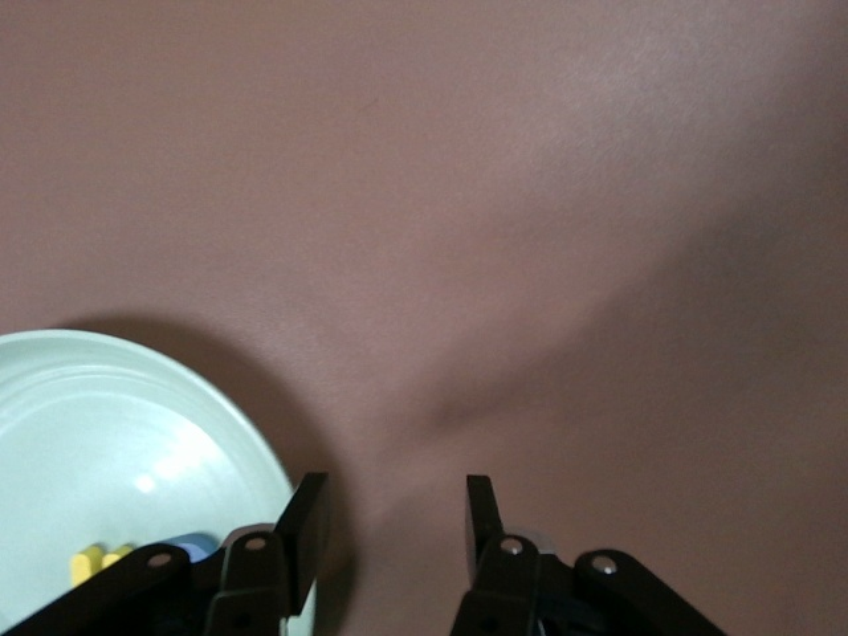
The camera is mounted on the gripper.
(1) Tell me the along-axis distance from the gripper's tips to the plate located at (125, 449). Report lengths in millimetres. Answer in a sentence.
Solution: That'd be 57 mm.
(2) How far should the hand move laterally to line up with the plate located at (125, 449)? Report lengths in millimetres. Reply in plain English.
Solution: Roughly 121 mm to the left for the plate located at (125, 449).
